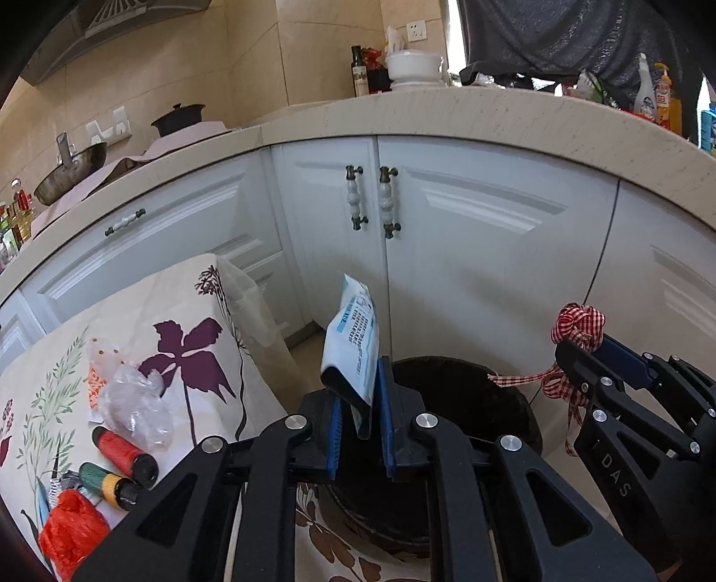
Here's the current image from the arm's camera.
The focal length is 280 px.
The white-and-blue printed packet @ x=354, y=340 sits 4.0 inches from the camera.
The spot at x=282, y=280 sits 33.6 inches from the camera.
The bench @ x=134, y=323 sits 9.7 inches from the camera.
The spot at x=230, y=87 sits 33.0 inches from the camera.
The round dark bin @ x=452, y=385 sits 15.3 inches from the camera.
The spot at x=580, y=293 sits 9.8 inches from the camera.
